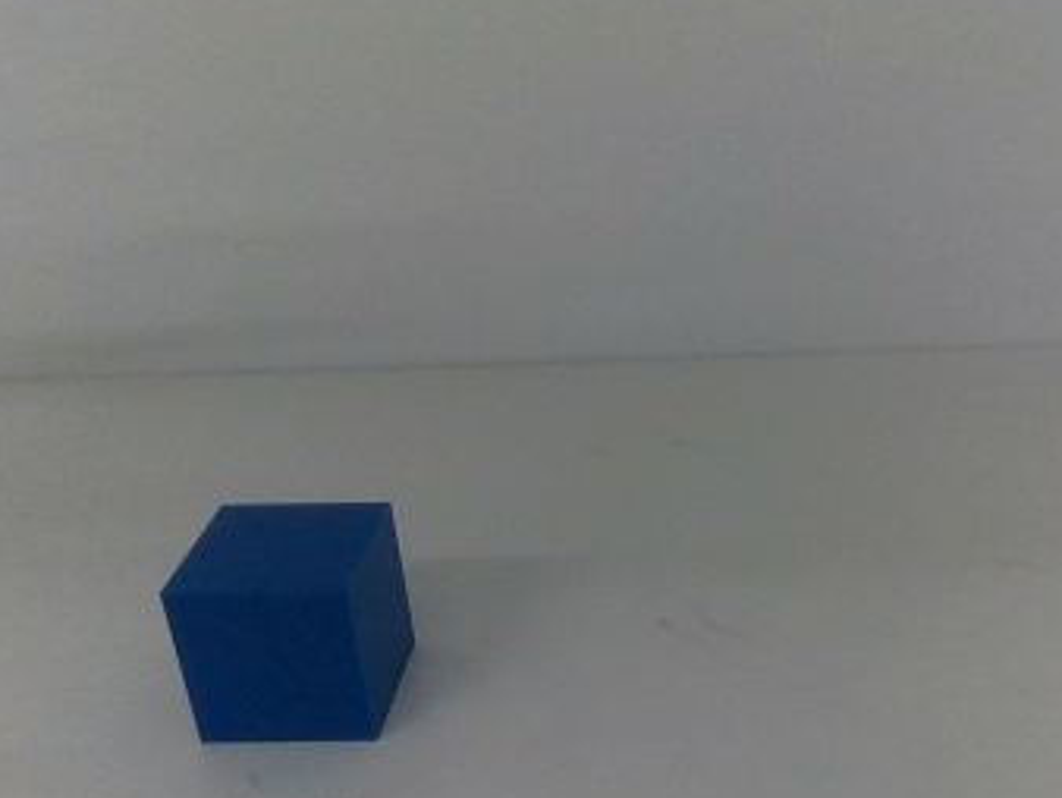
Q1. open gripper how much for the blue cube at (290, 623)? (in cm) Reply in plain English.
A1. The estimated width of the blue cube at (290, 623) is 7.0 cm.

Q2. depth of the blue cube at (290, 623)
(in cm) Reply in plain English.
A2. Relative to the camera, the blue cube at (290, 623) sits at a depth of 39.0 cm.

